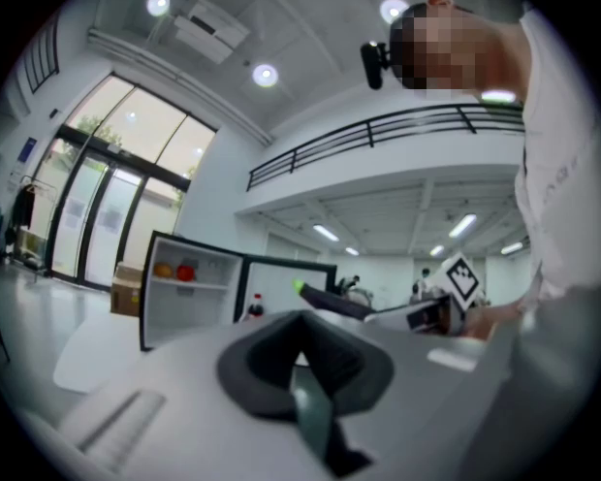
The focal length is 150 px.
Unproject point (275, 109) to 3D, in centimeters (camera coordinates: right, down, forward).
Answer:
(-71.4, -385.6, 337.6)

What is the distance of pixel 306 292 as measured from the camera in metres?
0.225

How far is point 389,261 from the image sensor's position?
205.93 inches

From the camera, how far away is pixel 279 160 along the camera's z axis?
314.7 cm

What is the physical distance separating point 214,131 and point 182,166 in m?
1.439

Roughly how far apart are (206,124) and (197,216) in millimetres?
2647

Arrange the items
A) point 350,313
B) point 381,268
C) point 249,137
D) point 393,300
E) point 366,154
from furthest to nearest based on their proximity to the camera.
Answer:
1. point 381,268
2. point 393,300
3. point 249,137
4. point 366,154
5. point 350,313

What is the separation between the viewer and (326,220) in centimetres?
326.1

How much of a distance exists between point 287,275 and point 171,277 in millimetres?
516

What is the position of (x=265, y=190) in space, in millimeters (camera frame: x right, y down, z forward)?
(-730, -1033, 2877)

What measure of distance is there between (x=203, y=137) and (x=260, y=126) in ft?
5.383

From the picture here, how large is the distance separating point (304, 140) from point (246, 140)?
76.92 inches

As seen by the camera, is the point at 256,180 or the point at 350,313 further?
the point at 256,180

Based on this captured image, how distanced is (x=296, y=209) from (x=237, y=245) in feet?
5.424

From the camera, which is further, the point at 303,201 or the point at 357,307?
the point at 303,201

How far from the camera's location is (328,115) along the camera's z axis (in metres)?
2.766

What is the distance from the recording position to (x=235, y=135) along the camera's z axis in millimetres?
3306

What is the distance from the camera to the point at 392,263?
16.881 feet

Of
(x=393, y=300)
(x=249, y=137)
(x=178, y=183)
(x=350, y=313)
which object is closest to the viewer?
(x=350, y=313)

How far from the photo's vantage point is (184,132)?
246.1 cm

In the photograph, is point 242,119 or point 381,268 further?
point 381,268

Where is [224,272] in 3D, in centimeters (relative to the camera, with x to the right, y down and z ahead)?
(-41.3, 17.3, 73.3)

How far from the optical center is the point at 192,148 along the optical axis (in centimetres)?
269.0
